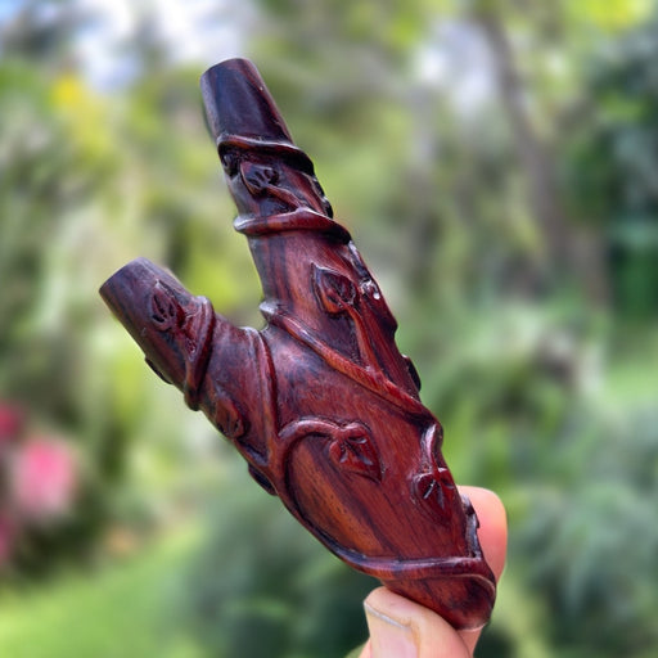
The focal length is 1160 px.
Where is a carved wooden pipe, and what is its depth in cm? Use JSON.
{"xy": [312, 372], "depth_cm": 19.1}
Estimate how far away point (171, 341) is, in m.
0.191
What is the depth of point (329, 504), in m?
0.192
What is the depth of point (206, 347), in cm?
19.1
